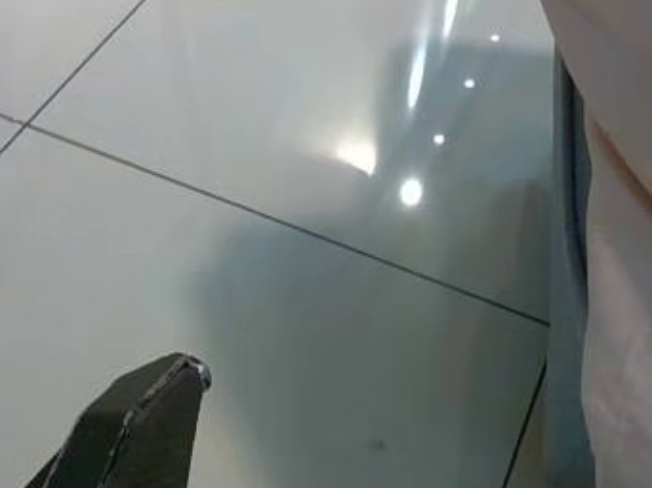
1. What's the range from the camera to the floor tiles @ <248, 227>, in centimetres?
Around 81.1 centimetres.
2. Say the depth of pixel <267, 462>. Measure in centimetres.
It's roughly 66.1 centimetres from the lens.
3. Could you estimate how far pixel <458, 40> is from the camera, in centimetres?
Approximately 92.7 centimetres.
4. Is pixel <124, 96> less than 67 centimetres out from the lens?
No
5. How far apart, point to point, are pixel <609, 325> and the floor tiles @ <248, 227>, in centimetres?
Roughly 56.6 centimetres.
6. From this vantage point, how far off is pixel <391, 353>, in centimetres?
I'd say 73.2 centimetres.
